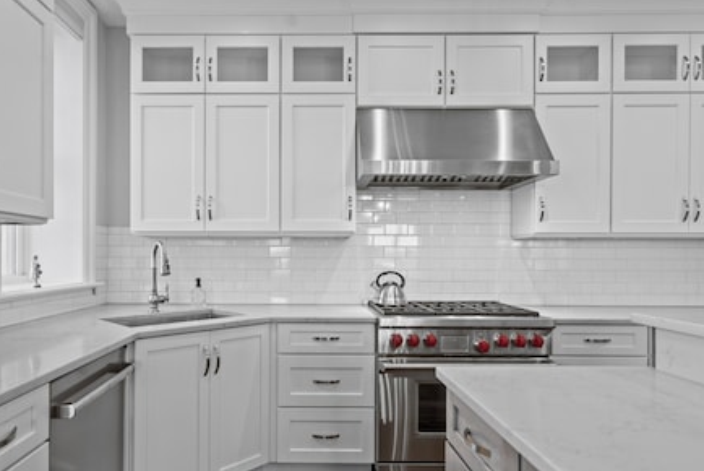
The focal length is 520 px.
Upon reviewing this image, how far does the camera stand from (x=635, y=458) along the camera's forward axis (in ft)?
2.83

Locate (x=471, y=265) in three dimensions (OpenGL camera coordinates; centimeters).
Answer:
(81, -21, -365)

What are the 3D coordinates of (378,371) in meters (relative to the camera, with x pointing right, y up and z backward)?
(0.14, -0.77, -2.91)

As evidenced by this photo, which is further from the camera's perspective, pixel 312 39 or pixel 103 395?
pixel 312 39

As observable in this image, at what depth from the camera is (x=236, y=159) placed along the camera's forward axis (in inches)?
124

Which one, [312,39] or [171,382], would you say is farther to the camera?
[312,39]

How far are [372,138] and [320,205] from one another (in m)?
0.51

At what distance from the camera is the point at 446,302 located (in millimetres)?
3521

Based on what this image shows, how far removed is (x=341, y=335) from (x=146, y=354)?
1105 mm

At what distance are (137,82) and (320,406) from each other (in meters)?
2.24

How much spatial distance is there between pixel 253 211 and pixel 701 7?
3034 mm

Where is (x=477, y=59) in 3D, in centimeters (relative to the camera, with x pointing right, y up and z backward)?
(76, 108, -334)

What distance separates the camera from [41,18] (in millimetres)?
1956

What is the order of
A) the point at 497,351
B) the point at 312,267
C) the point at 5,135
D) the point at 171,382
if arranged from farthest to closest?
the point at 312,267
the point at 497,351
the point at 171,382
the point at 5,135

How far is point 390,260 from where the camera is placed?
358cm

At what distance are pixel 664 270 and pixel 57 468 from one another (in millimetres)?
3801

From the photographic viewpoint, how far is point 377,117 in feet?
10.7

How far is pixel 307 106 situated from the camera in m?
3.22

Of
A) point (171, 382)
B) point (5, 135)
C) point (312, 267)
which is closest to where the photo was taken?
point (5, 135)

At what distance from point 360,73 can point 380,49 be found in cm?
19

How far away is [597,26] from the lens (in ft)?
11.3

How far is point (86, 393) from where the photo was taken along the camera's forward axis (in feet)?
5.30

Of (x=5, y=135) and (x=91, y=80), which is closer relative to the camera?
(x=5, y=135)
